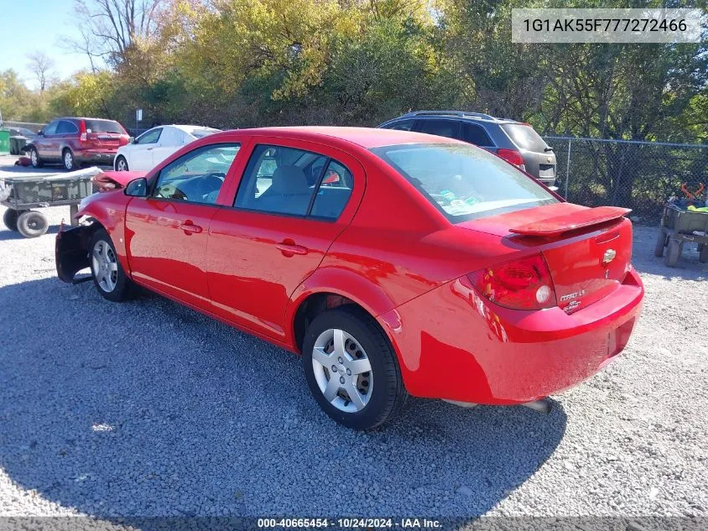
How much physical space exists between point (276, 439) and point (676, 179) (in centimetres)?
1091

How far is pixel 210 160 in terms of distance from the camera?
4.59 metres

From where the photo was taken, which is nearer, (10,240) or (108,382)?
(108,382)

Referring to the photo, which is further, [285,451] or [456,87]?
[456,87]

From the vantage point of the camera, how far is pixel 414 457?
3.21 meters

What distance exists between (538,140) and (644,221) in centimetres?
312

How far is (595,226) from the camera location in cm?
318

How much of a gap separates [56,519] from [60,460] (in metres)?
0.50

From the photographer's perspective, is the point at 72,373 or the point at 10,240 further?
the point at 10,240

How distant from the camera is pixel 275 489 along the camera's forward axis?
291cm

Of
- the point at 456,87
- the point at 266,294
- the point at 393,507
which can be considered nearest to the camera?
the point at 393,507

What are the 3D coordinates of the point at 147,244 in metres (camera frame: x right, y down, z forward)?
(-1.74, -0.18, 4.86)

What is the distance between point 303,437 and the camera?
3381mm

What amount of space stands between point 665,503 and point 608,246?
135 centimetres

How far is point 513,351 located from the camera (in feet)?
9.05

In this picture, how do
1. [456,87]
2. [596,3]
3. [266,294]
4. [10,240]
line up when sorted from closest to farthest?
[266,294] < [10,240] < [596,3] < [456,87]

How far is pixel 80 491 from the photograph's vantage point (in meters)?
2.86

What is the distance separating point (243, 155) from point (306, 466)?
2.20m

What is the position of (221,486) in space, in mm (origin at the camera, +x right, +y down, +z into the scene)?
(-673, 1122, 2925)

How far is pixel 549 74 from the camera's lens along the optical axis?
14582mm

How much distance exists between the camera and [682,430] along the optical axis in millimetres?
3492

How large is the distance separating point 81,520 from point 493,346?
2.09 m

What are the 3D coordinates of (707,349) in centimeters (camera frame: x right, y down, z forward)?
(292, 69, 478)
